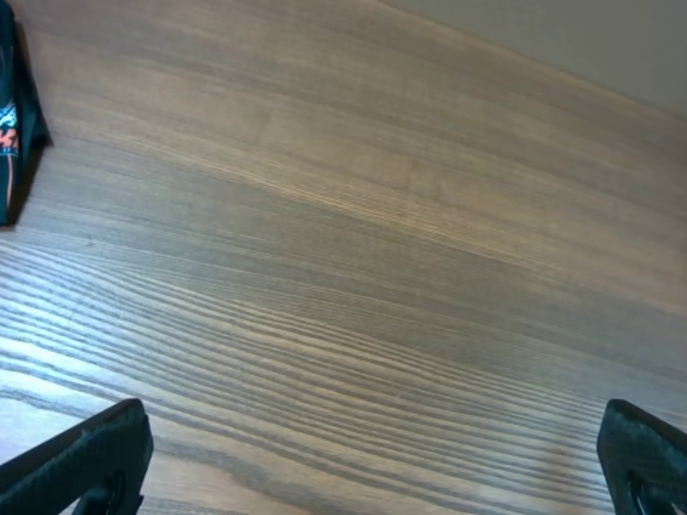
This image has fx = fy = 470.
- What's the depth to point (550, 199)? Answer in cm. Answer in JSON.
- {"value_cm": 54.2}
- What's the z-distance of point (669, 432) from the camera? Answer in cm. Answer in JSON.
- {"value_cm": 7.2}
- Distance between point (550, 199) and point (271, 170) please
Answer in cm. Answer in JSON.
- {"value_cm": 32.9}
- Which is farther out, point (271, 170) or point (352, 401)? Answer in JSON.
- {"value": "point (271, 170)"}
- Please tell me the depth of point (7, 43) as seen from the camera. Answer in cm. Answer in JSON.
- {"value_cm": 43.6}
